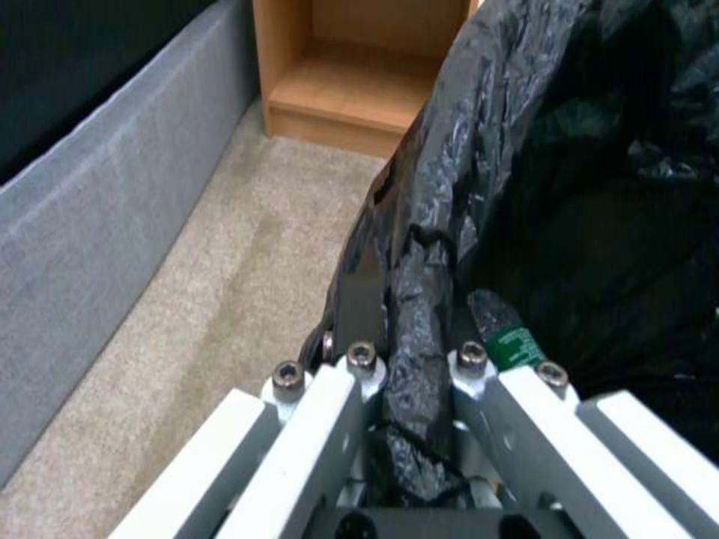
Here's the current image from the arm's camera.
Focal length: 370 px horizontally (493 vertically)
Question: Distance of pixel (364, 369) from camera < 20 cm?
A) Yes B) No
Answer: A

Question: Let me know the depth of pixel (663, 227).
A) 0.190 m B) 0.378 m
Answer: A

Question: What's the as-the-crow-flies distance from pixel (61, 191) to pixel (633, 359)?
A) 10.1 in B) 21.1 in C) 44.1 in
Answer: B

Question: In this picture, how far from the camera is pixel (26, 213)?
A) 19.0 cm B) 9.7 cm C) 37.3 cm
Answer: C

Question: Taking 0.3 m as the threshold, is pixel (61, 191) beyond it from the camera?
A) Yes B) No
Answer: A

